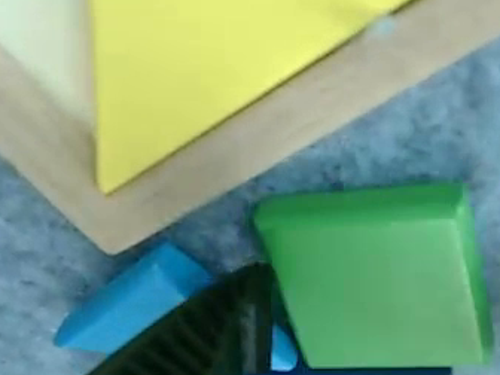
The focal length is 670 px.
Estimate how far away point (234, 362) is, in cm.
10.7
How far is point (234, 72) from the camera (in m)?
0.092
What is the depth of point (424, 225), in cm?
10.3
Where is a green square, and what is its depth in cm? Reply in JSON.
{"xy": [377, 267], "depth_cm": 10.8}
